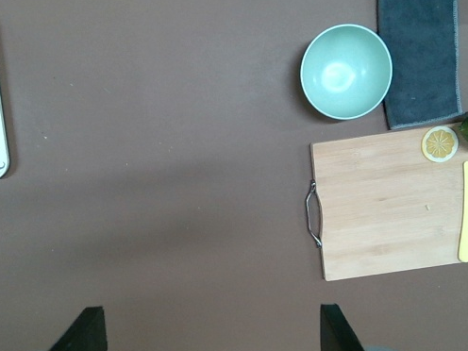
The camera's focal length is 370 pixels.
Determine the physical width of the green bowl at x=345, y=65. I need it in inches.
about 5.2 inches
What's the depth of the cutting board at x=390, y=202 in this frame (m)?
about 0.595 meters
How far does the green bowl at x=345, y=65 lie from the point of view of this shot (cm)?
about 56.0 centimeters
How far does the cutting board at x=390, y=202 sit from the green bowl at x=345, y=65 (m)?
about 0.231 meters
